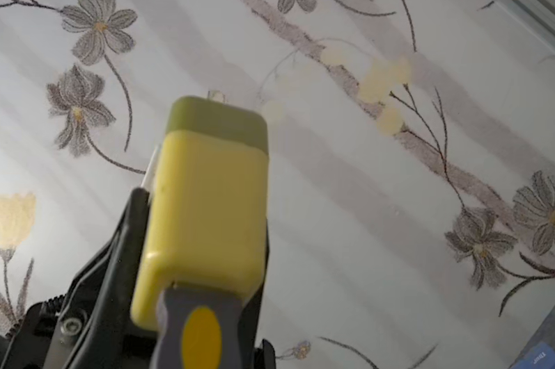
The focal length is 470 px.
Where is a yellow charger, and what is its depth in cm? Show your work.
Location: (210, 187)
Edge pixels: (150, 209), (265, 230)
Span in the image = √((265 − 150)² + (230 − 209)²) = 117 px
True span ≈ 2.8 cm
Depth = focal length × true span / span in the image = 470 × 2.8 / 117 = 11.2 cm
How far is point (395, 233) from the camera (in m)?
0.644
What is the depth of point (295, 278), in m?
0.632
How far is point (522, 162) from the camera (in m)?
0.659
